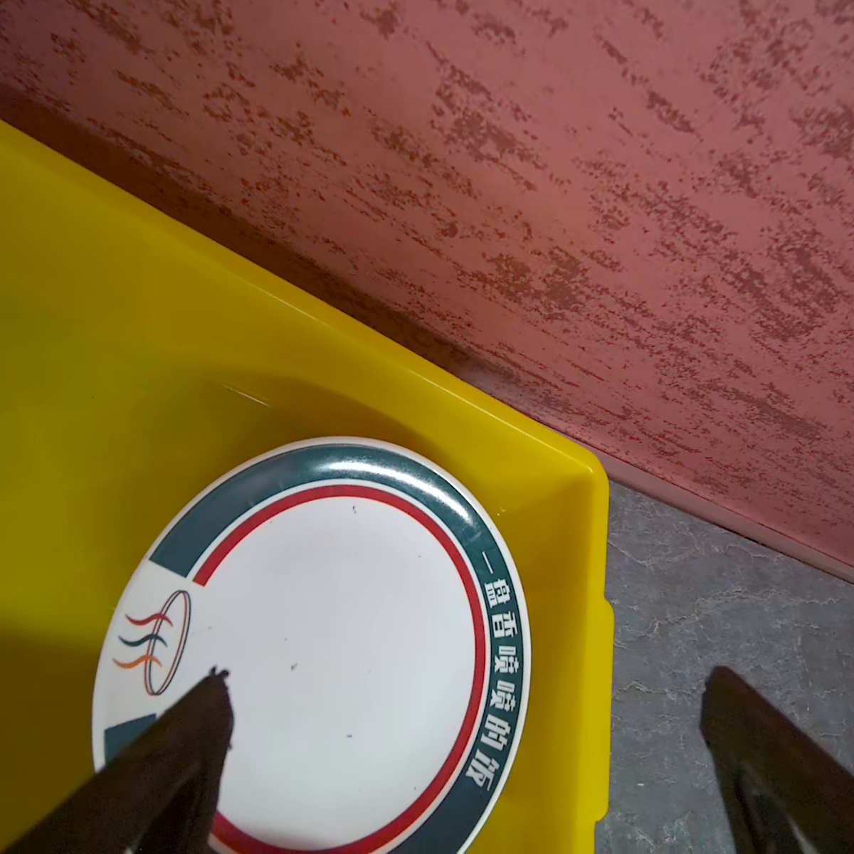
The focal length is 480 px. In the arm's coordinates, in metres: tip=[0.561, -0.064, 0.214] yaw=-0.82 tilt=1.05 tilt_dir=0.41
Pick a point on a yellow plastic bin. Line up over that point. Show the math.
Yellow plastic bin: at (48, 360)
Spot straight below the gripper: (293, 702)
Error right in the image ≈ -0.135 m
Error up in the image ≈ 0.144 m
Image right, in the arm's axes = (cos(yaw), sin(yaw)) = (cos(-0.82), sin(-0.82)) = (0.682, -0.731)
Image up, in the arm's axes = (-sin(yaw), cos(yaw)) = (0.731, 0.682)
Move = error right · image right + error up · image up = -0.135 · (0.682, -0.731) + 0.144 · (0.731, 0.682) = (0.013, 0.197) m
New position = tip + move = (0.561, -0.064) + (0.013, 0.197) = (0.574, 0.133) m
Length of the move = √(0.013² + 0.197²) = 0.197 m
Lined up already (within 0.02 m)? 0.197 ≥ 0.02, so no
